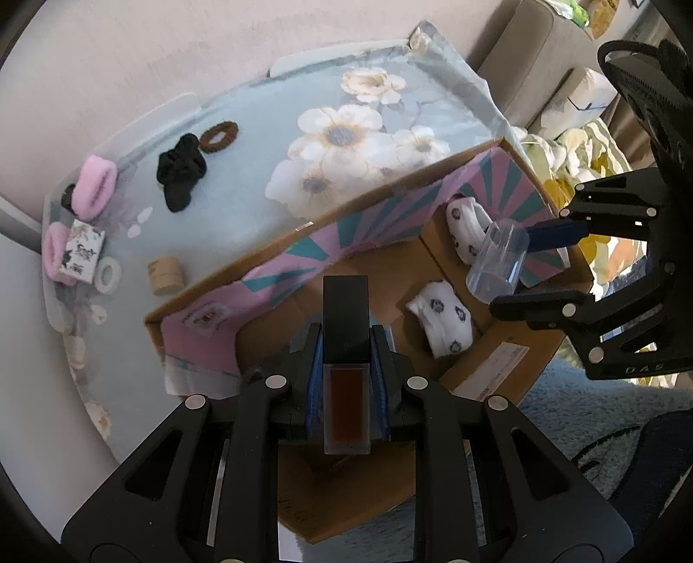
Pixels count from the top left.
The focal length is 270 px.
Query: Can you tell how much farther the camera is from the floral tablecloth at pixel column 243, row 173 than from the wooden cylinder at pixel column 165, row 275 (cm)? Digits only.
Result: 5.8
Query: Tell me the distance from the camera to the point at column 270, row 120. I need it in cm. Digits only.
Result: 29.4
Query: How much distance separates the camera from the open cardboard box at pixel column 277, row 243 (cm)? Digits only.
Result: 15.8
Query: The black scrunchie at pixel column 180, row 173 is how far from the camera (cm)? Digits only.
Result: 23.5
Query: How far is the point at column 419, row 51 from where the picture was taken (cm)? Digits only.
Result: 35.2
